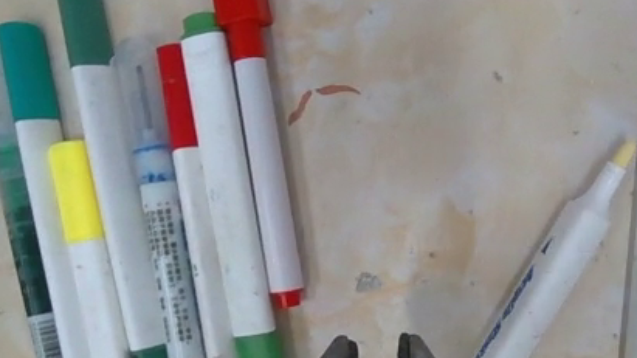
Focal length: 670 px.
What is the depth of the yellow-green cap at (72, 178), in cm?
20.1
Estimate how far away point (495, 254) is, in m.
0.187
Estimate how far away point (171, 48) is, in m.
0.190
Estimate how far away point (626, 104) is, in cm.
17.7
